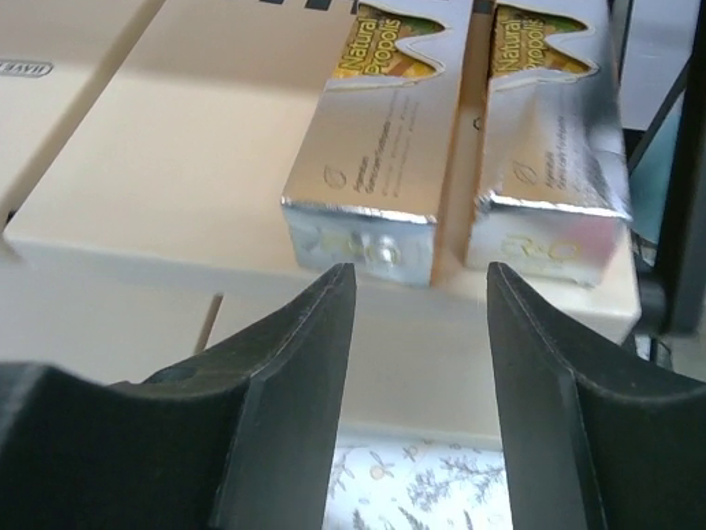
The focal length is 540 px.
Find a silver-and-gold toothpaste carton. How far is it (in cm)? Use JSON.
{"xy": [361, 197], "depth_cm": 16.1}
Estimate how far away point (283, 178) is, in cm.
21.2
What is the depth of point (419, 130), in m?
0.179
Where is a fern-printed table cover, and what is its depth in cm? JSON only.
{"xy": [389, 482], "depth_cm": 35.9}
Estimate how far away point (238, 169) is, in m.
0.214
